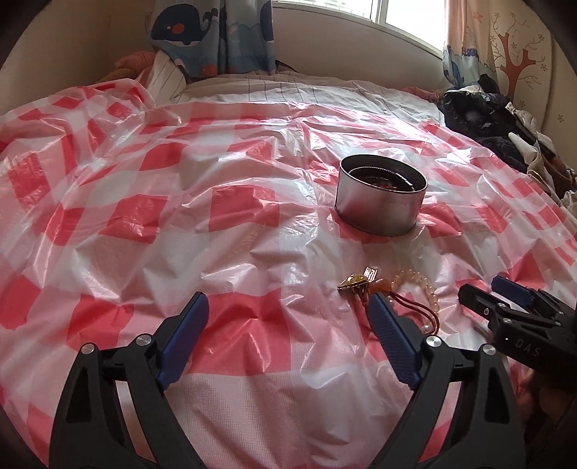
What's the camera's distance to the point at x=353, y=90?
(A) 345 mm
(B) 728 mm
(C) 164 mm
Answer:
B
What's the camera's distance to the point at x=382, y=277?
(A) 81 mm
(B) 166 mm
Answer:
B
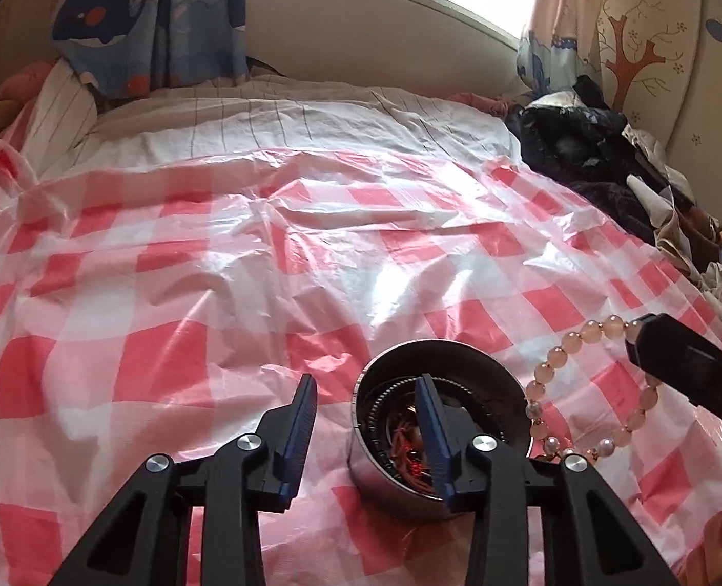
What's the camera's distance to the point at x=588, y=351?
(A) 234 mm
(B) 334 mm
(C) 165 mm
Answer:
A
What's the camera's distance to the point at x=315, y=177?
(A) 936 mm
(B) 384 mm
(C) 1460 mm
(D) 600 mm
Answer:
B
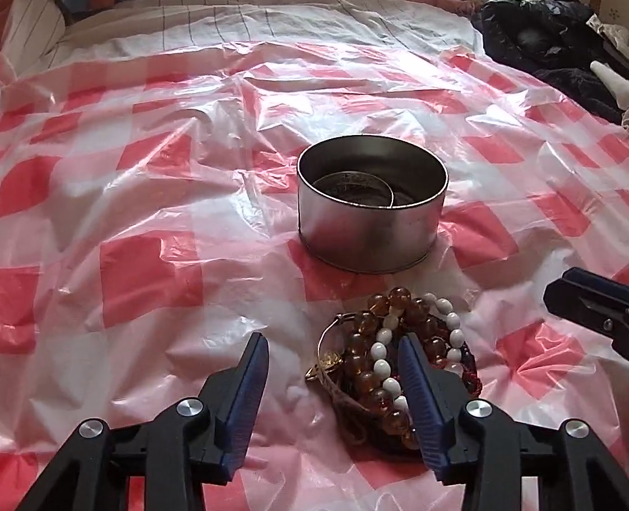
What's the camera's distance to the point at x=549, y=185?
(A) 770 mm
(B) 472 mm
(C) 290 mm
Answer:
C
What's the camera's distance to the point at x=91, y=194?
(A) 84 mm
(B) 40 mm
(C) 177 mm
(D) 19 mm
Answer:
C
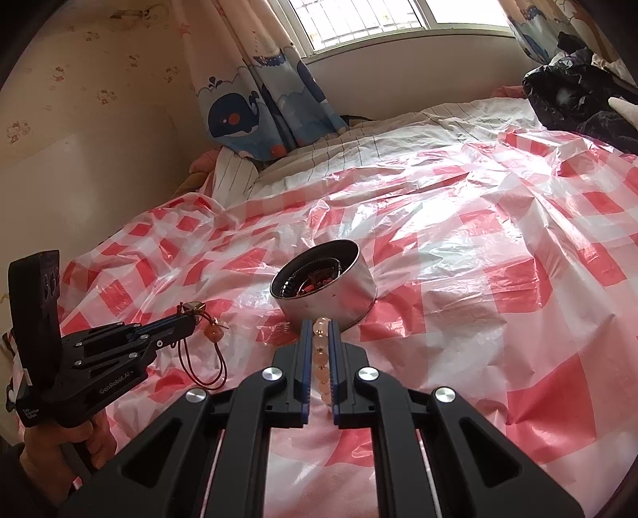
What's the camera's distance to the point at x=197, y=145?
(A) 728 mm
(B) 1107 mm
Answer:
B
What's the camera's distance to the point at x=130, y=132?
(A) 790 mm
(B) 2782 mm
(C) 1202 mm
(D) 1829 mm
Answer:
A
